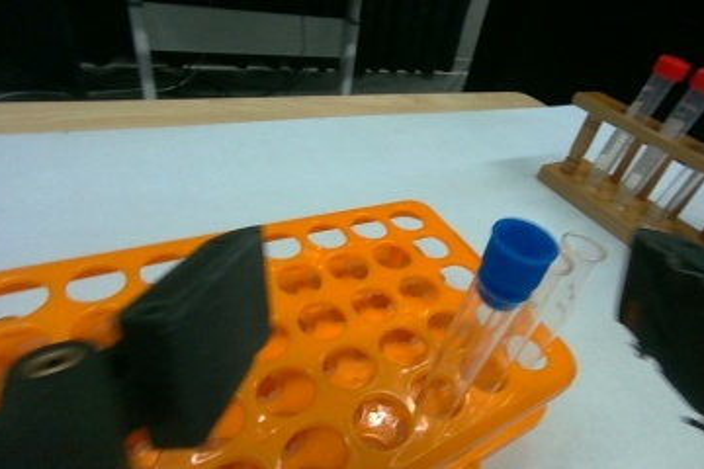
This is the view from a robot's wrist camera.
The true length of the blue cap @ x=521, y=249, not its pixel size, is 22 mm.
